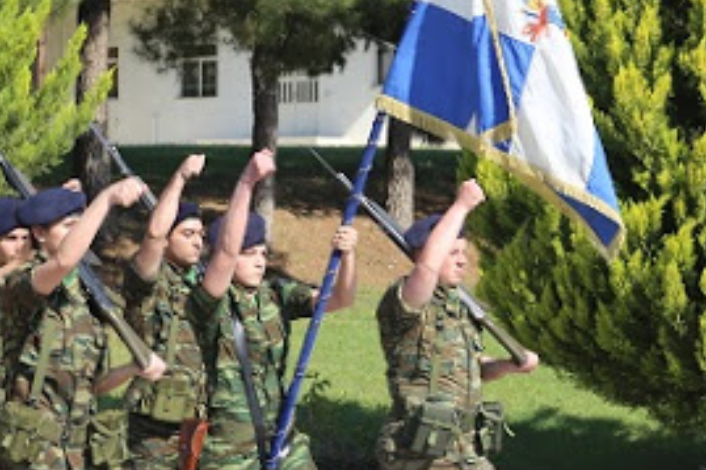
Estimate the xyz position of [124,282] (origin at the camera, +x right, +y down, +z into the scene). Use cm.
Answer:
(-92, 19, 780)

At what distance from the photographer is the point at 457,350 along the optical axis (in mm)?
7473

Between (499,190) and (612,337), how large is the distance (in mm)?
1134

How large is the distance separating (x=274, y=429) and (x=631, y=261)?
3.11 meters

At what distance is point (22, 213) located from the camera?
6.88 meters

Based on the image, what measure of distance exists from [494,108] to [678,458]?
517cm

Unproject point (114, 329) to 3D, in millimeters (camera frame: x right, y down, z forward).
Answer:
(-881, 348, 7119)

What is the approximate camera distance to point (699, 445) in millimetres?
13041

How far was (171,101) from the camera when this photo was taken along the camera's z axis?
155ft

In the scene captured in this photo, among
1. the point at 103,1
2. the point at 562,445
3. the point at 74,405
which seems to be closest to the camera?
the point at 74,405

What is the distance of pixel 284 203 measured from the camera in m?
28.8

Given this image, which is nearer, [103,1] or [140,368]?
[140,368]

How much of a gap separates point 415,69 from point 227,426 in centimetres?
178

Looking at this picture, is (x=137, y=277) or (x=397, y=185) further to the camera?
(x=397, y=185)

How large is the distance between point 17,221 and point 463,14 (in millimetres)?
2236

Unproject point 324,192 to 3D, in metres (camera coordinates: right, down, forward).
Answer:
(-0.45, -0.66, 29.85)

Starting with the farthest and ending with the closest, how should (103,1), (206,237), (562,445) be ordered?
(103,1) → (562,445) → (206,237)

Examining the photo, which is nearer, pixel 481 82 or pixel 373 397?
pixel 481 82

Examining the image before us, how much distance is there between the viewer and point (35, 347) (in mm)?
6844

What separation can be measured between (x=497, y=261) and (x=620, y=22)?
5.22 feet

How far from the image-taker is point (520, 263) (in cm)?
1077

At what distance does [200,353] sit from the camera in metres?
7.74

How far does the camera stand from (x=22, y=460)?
263 inches
